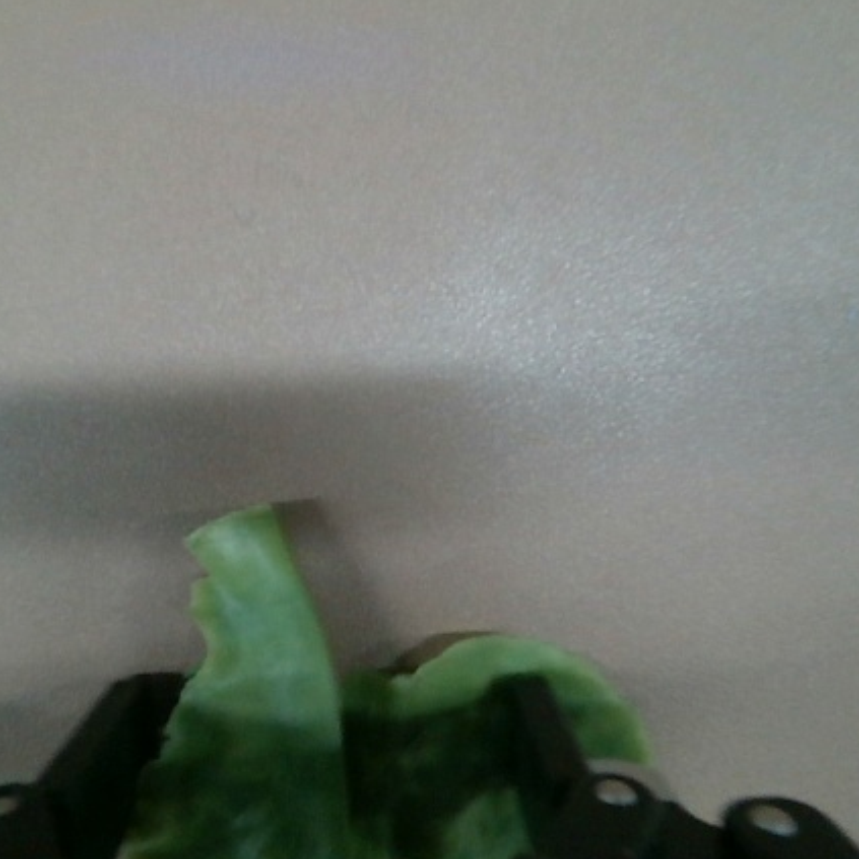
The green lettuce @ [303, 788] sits 39 mm from the gripper's fingertips.
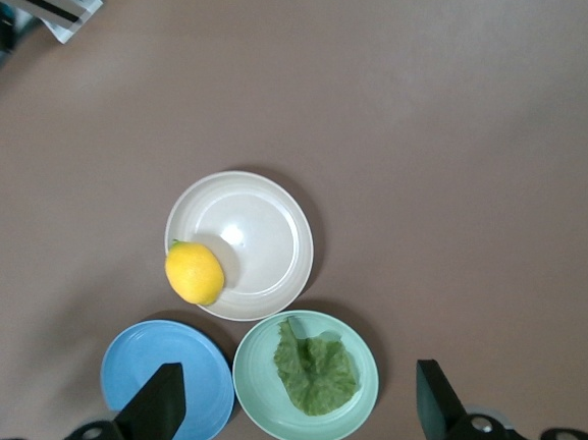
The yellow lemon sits 358 mm from the gripper's fingertips.
